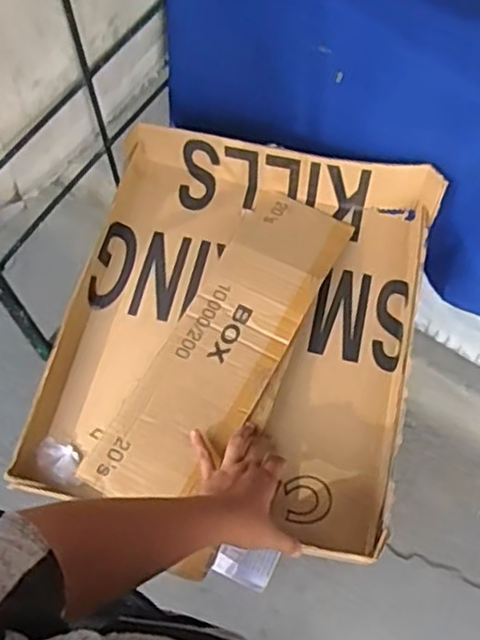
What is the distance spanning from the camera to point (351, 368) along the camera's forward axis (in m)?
0.829

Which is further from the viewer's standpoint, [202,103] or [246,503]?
[202,103]

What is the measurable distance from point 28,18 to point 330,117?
0.374 meters

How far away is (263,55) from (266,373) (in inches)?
15.28

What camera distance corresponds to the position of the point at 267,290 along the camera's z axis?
0.831 metres

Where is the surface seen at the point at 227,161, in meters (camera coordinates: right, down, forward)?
(-0.017, -0.212, 0.898)

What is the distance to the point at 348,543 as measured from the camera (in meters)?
0.744

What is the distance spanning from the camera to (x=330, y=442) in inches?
31.15

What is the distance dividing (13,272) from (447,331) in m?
0.999

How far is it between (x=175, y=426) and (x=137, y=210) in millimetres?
307

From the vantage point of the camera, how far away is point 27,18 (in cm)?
65.6

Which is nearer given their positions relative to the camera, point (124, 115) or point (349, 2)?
point (349, 2)

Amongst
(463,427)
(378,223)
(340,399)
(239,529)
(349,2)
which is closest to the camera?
(239,529)

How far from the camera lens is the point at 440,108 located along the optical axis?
0.747 m

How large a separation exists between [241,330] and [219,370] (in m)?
0.057

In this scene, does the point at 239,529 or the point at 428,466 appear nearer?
the point at 239,529

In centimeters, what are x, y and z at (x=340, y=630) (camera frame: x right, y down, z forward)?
(17.3, 52.9, 119.4)

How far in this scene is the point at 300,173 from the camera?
2.855ft

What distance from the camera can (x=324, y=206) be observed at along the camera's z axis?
2.955 feet

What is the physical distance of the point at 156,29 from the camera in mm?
871

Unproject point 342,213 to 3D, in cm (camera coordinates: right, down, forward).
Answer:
(13.7, -14.2, 90.0)

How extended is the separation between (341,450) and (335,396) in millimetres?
64

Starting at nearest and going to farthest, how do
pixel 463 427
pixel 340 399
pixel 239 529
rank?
pixel 239 529
pixel 340 399
pixel 463 427
